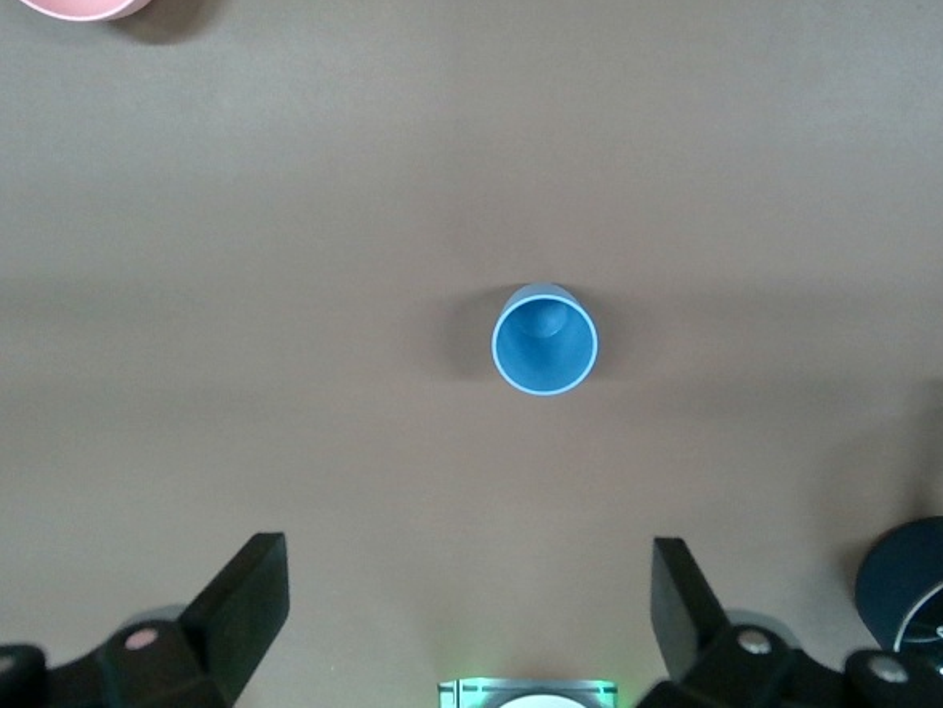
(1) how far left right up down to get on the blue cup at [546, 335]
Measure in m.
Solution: right by 0.042, up by 0.005
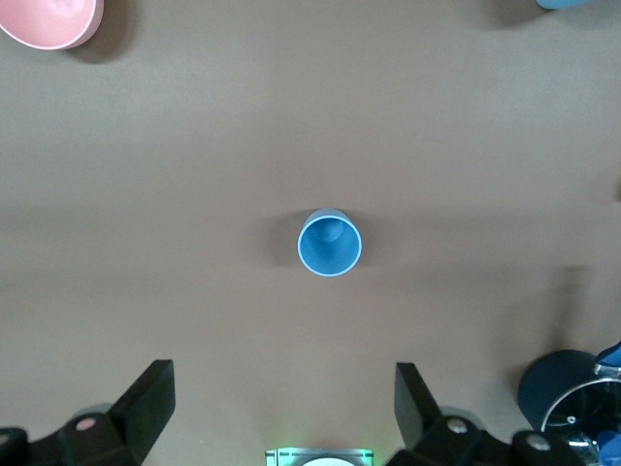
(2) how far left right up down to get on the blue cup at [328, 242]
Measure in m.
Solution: right by 0.038, up by 0.002
